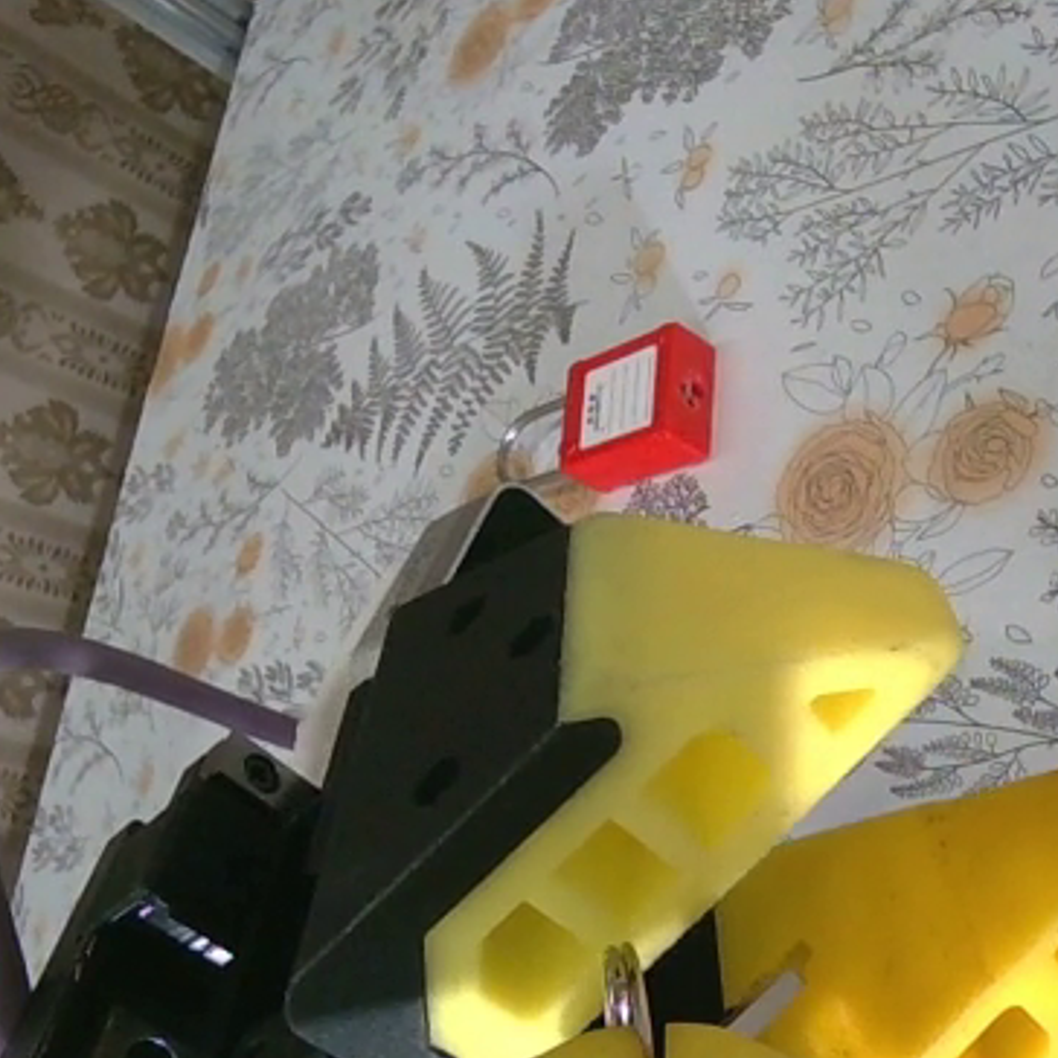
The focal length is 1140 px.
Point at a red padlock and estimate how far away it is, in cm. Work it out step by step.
Position in the image: (640, 399)
Edge pixels: (637, 338), (637, 481)
Size in the image = 481 - 338 = 143 px
Physical size ~ 4.2 cm
Distance from the camera = focal length * physical size / size in the image = 1140 * 4.2 / 143 = 33.5 cm
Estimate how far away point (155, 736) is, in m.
0.55
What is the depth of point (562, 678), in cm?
10.0
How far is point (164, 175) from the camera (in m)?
0.76
